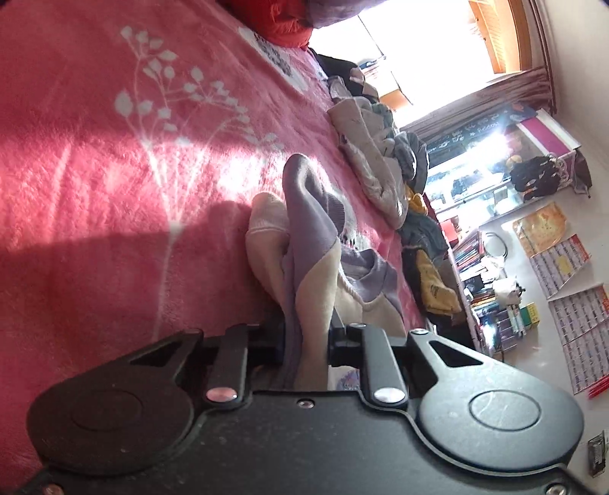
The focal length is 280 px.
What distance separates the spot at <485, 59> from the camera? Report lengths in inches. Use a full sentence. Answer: From the lens, the spot at <485, 59> is about 98.6 in away.
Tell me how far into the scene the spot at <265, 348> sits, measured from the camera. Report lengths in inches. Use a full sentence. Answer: The depth of the spot at <265, 348> is 3.6 in.
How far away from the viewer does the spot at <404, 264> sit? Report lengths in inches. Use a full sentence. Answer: In camera coordinates, the spot at <404, 264> has a depth of 25.4 in.
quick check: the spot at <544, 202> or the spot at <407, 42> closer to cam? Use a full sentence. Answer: The spot at <544, 202> and the spot at <407, 42> differ in depth, and the closer of them is the spot at <544, 202>.
